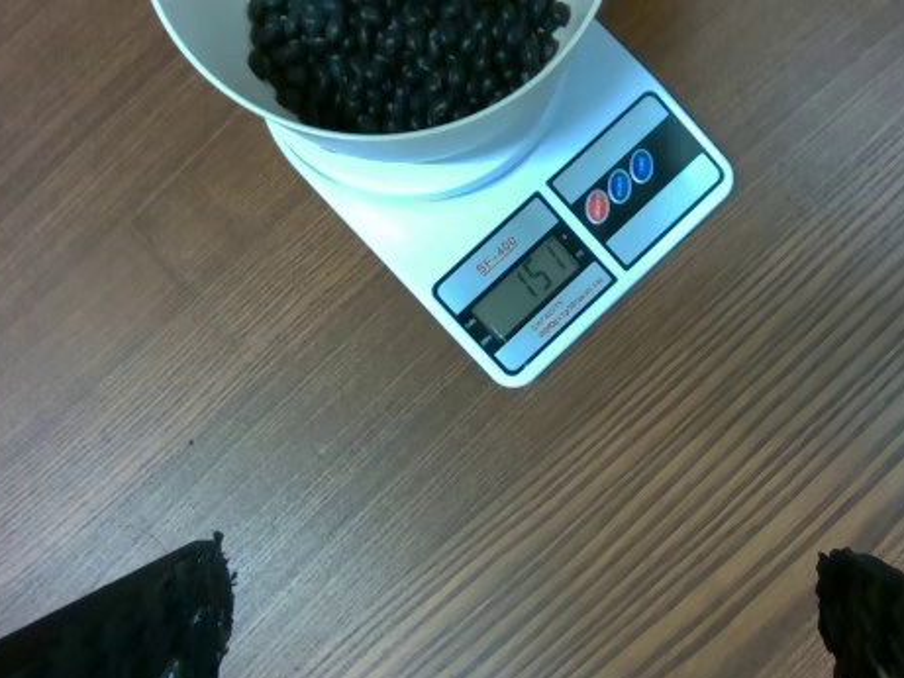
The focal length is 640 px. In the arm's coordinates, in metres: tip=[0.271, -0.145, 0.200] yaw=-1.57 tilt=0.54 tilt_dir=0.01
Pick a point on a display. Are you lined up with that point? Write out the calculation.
Display: pixel (534, 279)
Where the gripper would land: (543, 463)
Error right in the image: about -0.005 m
Error up in the image: about 0.086 m
Image right, in the arm's axes = (cos(yaw), sin(yaw)) = (cos(-1.57), sin(-1.57)) = (0.001, -1.000)
Image up, in the arm's axes = (-sin(yaw), cos(yaw)) = (1.000, 0.001)
Move = error right * image right + error up * image up = -0.005 * (0.001, -1.000) + 0.086 * (1.000, 0.001) = (0.086, 0.005) m
Target = tip + move = (0.271, -0.145) + (0.086, 0.005) = (0.357, -0.140) m
Length of the move = sqrt(0.086^2 + 0.005^2) = 0.086 m
Lined up (within 0.02 m)? 0.086 >= 0.02, so no
